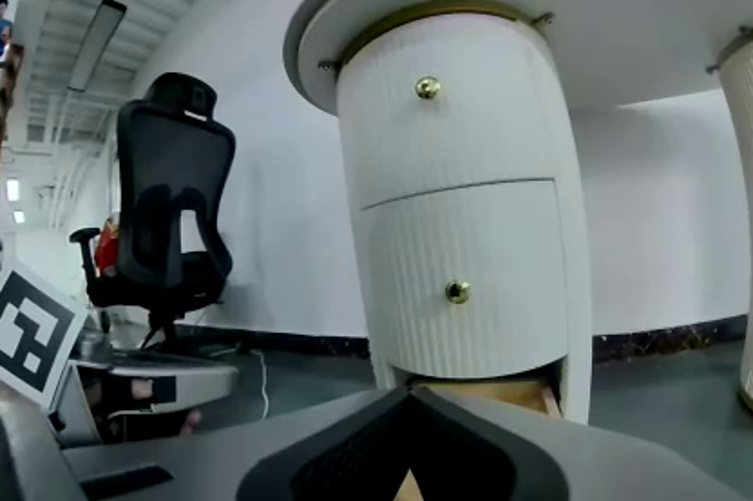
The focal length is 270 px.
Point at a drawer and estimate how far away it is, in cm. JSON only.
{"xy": [496, 237], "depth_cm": 28.3}
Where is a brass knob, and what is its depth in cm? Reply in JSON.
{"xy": [428, 87], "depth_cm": 26.5}
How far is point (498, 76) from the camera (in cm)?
27.7
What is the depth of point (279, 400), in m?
0.716
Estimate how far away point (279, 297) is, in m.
1.093
